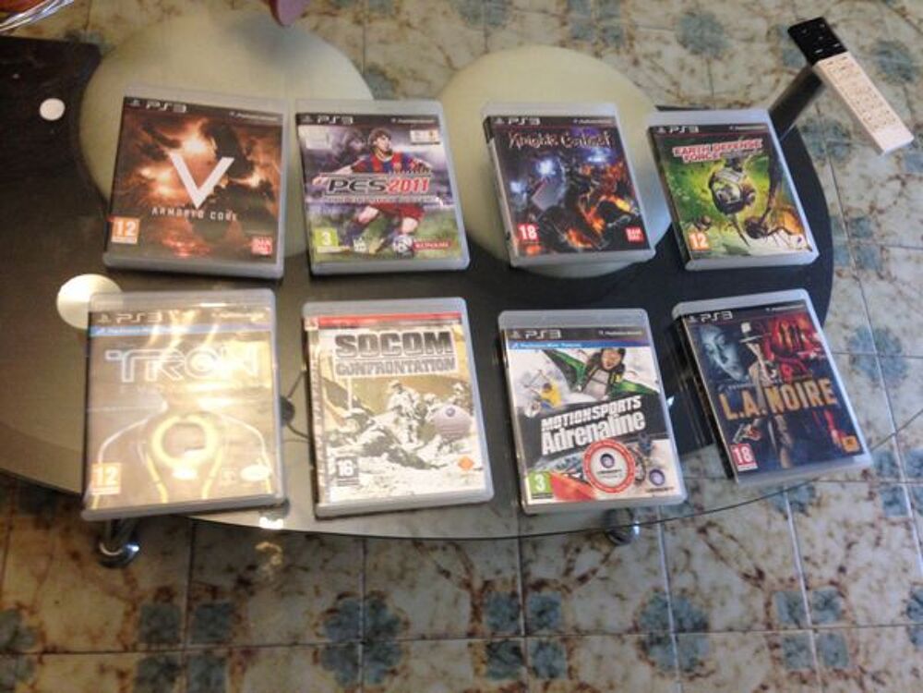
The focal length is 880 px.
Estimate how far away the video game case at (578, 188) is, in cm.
82.6
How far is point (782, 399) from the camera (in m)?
0.784
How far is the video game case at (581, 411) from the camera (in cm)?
74.3
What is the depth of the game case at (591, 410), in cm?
74.3
